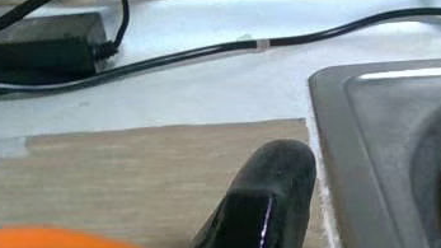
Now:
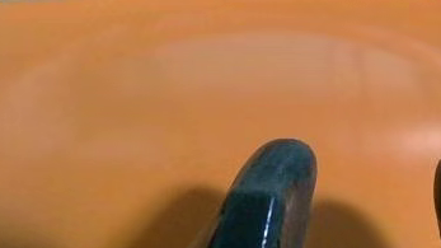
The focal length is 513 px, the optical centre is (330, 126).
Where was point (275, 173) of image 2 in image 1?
on the gripper
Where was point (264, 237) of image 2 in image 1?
on the gripper
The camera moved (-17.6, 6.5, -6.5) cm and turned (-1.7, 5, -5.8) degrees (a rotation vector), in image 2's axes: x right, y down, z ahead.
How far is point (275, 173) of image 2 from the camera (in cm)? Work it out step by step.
In image 1: it moves with the camera, so can't triangulate
Estimated depth ≈ 8.1 cm
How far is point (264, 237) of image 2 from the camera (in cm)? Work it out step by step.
In image 1: it moves with the camera, so can't triangulate
Estimated depth ≈ 6.6 cm
